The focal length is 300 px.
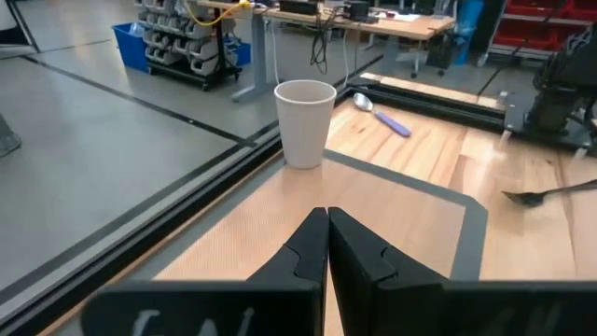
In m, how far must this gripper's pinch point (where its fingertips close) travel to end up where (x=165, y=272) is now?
0.251

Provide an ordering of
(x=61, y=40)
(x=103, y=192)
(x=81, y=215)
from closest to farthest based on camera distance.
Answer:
(x=81, y=215) → (x=103, y=192) → (x=61, y=40)

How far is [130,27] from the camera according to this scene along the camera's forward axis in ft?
10.993

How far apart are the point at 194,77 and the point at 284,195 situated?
2876mm

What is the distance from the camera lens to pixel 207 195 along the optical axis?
373mm

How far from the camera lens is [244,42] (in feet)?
10.871

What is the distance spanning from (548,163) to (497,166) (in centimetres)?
8.9

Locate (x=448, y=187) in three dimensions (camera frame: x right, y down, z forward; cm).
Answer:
(20.3, 2.3, 41.6)

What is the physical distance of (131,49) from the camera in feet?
10.830

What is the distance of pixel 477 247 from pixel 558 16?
4.180 metres

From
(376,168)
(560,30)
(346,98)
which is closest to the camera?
(376,168)

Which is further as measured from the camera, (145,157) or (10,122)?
(10,122)

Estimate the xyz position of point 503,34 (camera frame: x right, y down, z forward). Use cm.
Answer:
(236.7, -160.1, 349.8)

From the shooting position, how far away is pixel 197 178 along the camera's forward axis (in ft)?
5.873

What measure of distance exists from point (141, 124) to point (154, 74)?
1214mm

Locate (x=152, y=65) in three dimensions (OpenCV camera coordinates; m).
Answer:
(-1.586, -1.120, 3.201)

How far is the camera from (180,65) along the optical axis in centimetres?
307.0

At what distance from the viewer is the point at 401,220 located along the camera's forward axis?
36.1cm

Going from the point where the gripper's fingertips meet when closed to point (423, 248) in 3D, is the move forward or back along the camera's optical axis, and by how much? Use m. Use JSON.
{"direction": "forward", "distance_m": 0.218}

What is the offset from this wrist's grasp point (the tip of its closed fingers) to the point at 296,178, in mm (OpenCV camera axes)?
(-17, -8, 315)

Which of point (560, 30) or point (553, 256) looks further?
point (560, 30)

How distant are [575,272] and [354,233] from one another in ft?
1.181

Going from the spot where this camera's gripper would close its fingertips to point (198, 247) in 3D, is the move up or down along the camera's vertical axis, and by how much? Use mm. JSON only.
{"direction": "down", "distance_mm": 63}

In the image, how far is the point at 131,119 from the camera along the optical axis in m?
2.410

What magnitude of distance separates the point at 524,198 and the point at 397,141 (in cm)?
19.8

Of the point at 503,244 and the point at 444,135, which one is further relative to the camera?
the point at 444,135

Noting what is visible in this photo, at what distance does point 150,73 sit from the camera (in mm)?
3282
